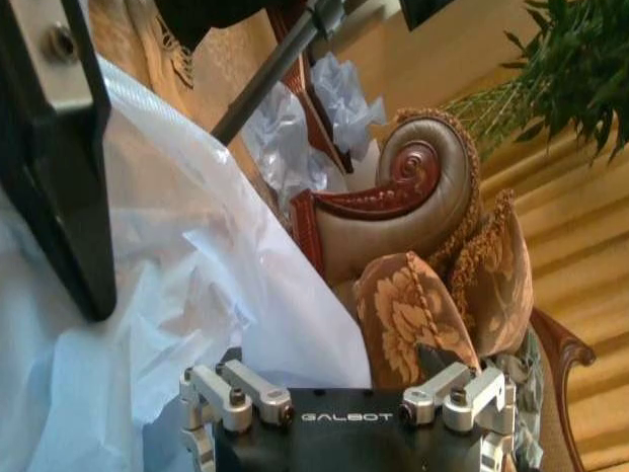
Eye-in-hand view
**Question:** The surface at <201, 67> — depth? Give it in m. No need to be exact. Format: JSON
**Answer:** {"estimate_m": 0.99}

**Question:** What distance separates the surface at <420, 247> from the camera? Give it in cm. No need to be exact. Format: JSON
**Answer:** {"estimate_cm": 85}

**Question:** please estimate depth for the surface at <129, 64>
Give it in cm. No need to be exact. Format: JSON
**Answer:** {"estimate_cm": 71}

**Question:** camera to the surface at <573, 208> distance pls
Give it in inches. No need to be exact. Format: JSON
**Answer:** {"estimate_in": 81}

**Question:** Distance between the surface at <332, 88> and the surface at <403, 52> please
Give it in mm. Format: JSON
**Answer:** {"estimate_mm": 1151}

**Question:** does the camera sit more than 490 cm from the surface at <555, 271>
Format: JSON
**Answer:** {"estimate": false}

